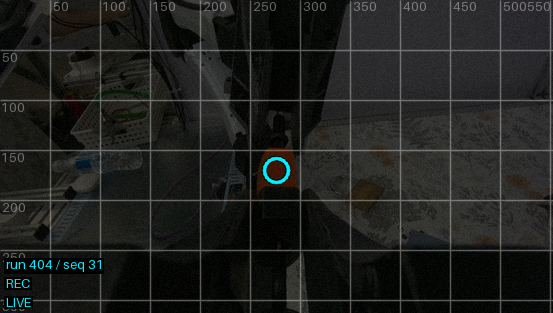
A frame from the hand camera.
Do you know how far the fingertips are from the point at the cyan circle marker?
2.9 cm
